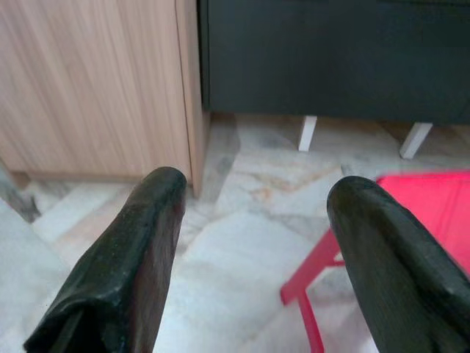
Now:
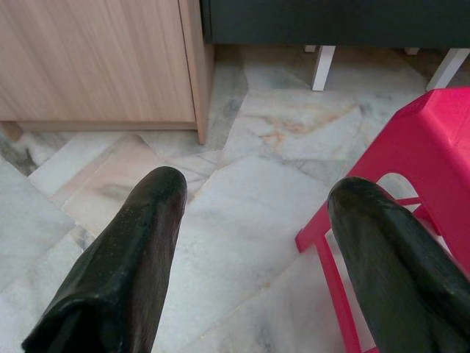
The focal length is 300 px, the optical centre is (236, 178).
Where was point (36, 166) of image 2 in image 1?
[39, 214]
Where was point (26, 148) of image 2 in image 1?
[31, 197]
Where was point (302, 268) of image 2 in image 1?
[286, 321]
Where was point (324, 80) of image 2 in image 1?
[308, 142]
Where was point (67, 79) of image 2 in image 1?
[80, 138]
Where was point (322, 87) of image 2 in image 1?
[307, 148]
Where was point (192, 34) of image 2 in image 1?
[193, 108]
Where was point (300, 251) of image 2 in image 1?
[284, 304]
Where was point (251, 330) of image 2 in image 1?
out of view
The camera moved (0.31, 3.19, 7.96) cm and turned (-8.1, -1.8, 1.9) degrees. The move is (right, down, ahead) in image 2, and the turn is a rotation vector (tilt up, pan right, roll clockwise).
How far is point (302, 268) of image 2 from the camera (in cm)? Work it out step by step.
In image 1: (286, 321)
Lens distortion: small
Corrected for the turn = (286, 321) rotated by (8.1, 1.8, -1.9) degrees = (297, 271)
Parallax in x = 297 − 302 = -5 px, too small to triangulate
Depth by eye ≈ 67.0 cm
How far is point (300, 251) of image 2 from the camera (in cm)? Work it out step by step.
In image 1: (284, 304)
Lens distortion: small
Corrected for the turn = (284, 304) rotated by (8.1, 1.8, -1.9) degrees = (295, 255)
Parallax in x = 295 − 300 = -5 px, too small to triangulate
Depth by eye ≈ 69.2 cm
